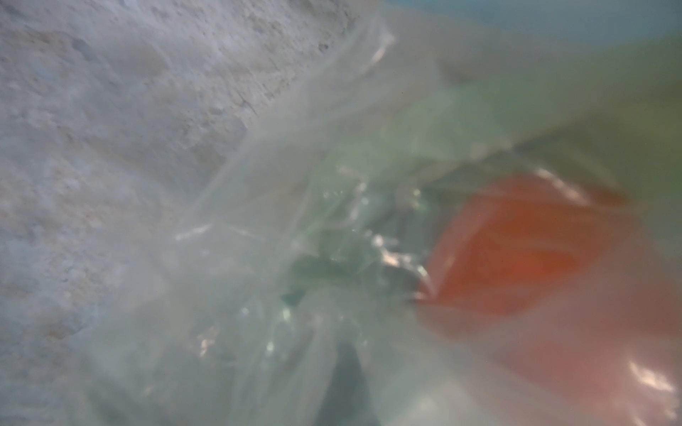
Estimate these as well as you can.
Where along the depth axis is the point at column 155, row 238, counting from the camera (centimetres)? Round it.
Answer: Roughly 8 centimetres.
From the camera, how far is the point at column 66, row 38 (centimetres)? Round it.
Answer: Roughly 7 centimetres.
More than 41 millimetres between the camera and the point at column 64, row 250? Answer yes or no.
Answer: Yes.
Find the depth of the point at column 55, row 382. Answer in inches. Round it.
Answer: Roughly 3 inches.
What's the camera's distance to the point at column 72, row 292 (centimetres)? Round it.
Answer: Roughly 8 centimetres.
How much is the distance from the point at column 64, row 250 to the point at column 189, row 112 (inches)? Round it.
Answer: Roughly 2 inches.
